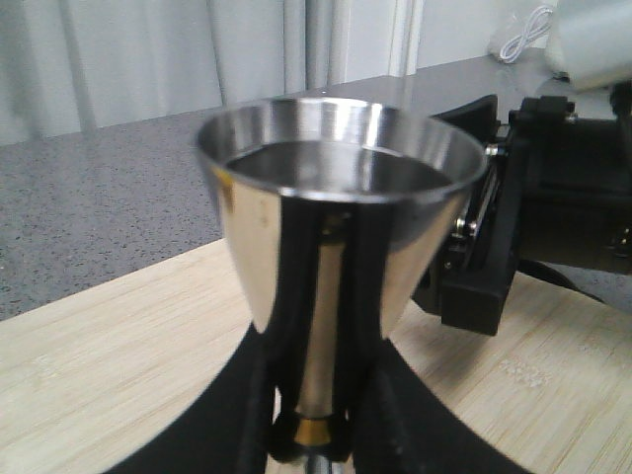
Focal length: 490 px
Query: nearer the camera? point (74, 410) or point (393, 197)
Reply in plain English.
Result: Of point (393, 197) and point (74, 410), the one nearer the lens is point (393, 197).
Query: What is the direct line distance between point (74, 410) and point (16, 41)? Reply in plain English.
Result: Point (74, 410) and point (16, 41) are 44.4cm apart.
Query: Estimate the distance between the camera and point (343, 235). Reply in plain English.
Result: From the lens, point (343, 235) is about 6.3cm away.
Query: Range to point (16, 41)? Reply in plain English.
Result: The depth at point (16, 41) is 50.0cm.
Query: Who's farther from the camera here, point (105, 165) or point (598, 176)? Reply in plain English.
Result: Between point (105, 165) and point (598, 176), the object deeper in the scene is point (105, 165).
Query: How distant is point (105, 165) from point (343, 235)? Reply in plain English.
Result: The distance separating point (343, 235) and point (105, 165) is roughly 46.2cm.
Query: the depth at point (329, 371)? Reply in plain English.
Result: Along the camera's viewing axis, point (329, 371) is 8.2cm out.
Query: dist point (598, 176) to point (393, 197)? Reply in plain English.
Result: The vector from point (598, 176) to point (393, 197) has a length of 16.0cm.
